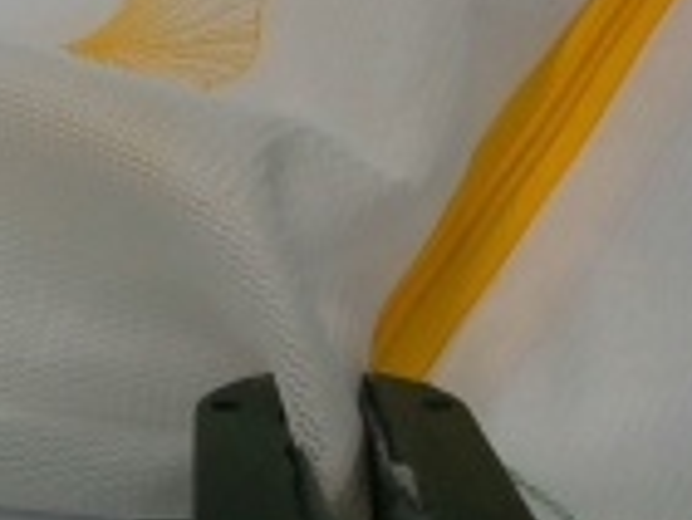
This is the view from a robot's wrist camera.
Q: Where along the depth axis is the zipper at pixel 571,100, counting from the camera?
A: About 15.9 cm
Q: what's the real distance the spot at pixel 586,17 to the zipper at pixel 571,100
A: About 2.0 cm
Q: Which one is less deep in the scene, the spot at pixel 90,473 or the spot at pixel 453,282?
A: The spot at pixel 90,473
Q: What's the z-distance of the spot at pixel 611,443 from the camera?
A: About 11.6 cm
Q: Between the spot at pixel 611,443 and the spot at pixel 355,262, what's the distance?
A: About 3.4 cm
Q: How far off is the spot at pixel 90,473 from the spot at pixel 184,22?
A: About 8.3 cm
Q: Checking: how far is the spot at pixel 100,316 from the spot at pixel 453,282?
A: About 4.5 cm
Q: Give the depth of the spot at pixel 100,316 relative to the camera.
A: About 11.0 cm
